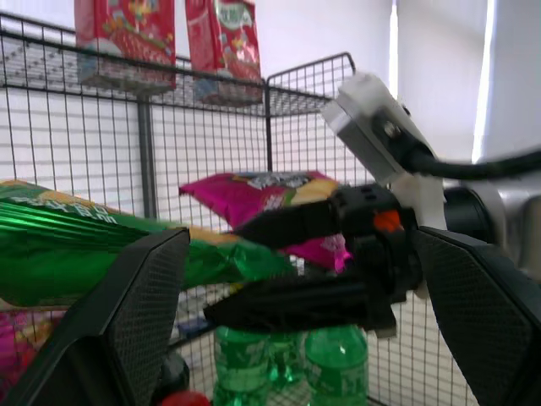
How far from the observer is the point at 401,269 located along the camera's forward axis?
135mm

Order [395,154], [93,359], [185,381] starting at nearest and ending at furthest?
[93,359], [395,154], [185,381]

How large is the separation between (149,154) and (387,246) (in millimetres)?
653

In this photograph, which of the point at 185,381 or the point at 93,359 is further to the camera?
the point at 185,381

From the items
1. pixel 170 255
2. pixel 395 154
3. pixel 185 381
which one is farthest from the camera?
pixel 185 381

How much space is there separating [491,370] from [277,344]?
0.333 m

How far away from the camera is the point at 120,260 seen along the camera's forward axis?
7.4 centimetres

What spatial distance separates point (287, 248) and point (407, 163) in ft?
0.308

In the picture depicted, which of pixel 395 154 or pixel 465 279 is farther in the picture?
pixel 395 154

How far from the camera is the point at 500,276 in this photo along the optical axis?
0.068 m

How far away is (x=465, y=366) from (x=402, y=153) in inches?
2.96

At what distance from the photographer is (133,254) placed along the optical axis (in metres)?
0.076

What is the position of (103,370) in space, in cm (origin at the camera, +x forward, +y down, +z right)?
(5.9, 2.9, -3.0)

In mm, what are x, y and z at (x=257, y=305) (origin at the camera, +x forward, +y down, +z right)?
(119, 36, -4)

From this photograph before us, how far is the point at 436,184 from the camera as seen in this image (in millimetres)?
144

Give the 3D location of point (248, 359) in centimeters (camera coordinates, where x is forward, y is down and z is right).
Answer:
(33.0, 15.3, -2.0)

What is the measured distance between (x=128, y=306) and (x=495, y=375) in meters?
0.074

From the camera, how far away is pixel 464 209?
0.514ft

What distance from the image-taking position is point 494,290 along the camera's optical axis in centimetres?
6.6

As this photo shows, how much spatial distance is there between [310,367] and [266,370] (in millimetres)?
83

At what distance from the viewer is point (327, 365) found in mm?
288

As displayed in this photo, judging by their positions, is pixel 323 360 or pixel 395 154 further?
pixel 323 360

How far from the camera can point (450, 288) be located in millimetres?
83
